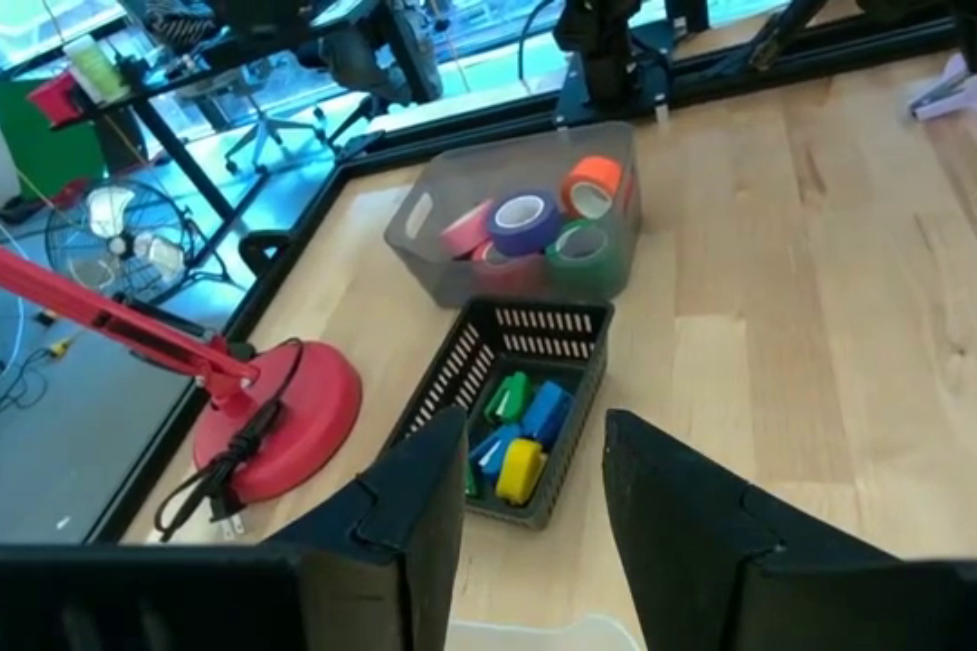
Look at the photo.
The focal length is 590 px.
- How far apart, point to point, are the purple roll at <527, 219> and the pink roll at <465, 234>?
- Roughly 2.6 in
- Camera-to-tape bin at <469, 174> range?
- Roughly 22.5 in
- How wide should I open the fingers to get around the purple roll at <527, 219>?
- Roughly 2.4 in
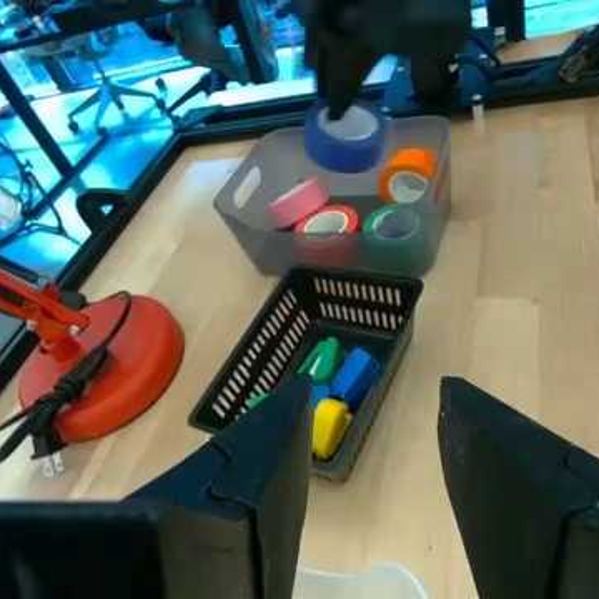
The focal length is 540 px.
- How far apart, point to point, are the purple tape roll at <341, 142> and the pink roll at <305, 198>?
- Roughly 4.8 in
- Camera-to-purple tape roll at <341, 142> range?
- Roughly 15.8 in
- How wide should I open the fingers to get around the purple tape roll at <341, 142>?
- Roughly 2.3 in
